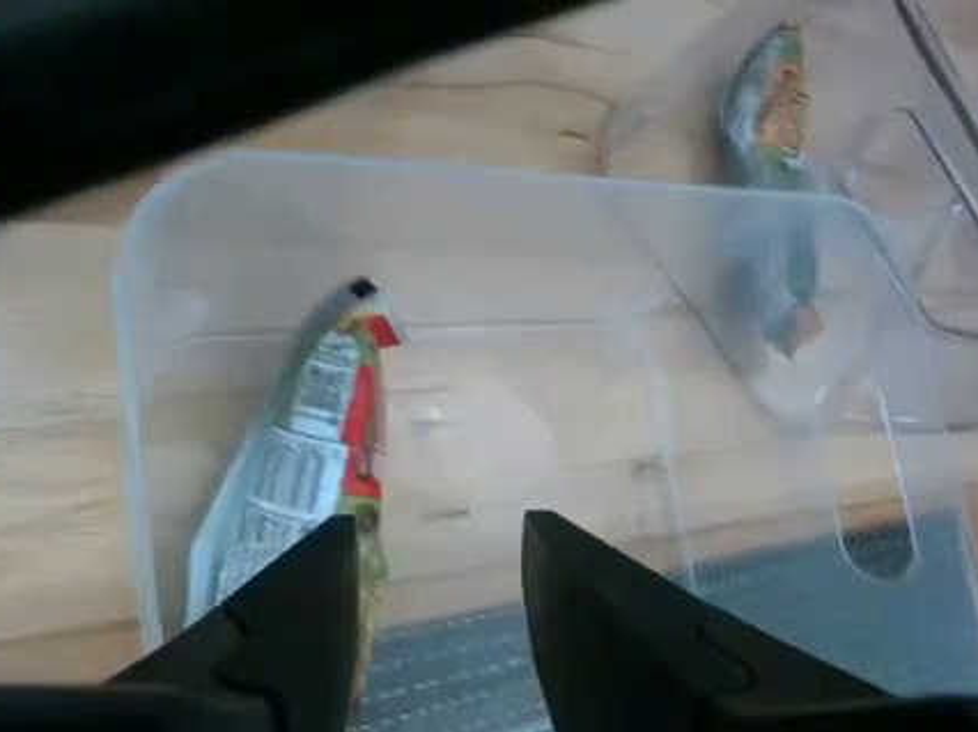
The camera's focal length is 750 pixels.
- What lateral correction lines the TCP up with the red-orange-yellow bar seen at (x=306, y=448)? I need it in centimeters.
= left 2.6
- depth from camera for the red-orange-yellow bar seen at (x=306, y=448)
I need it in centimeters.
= 16.4
